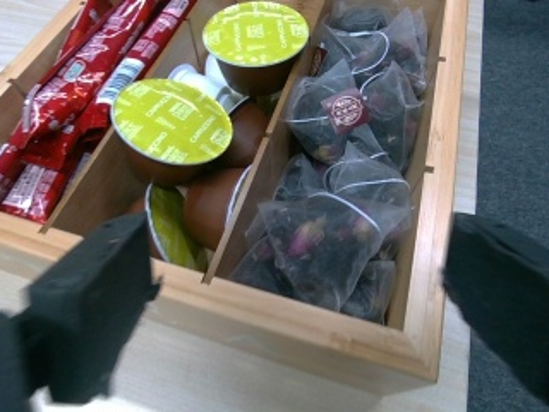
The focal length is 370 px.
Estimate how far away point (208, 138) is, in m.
0.167
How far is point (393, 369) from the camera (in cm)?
11.6
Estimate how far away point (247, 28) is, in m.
0.188
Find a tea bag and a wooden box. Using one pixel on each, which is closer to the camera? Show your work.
Tea bag: pixel (393, 103), depth ≈ 18.2 cm
Wooden box: pixel (380, 357), depth ≈ 11.7 cm
Depths: 11.7 < 18.2
Closer: wooden box
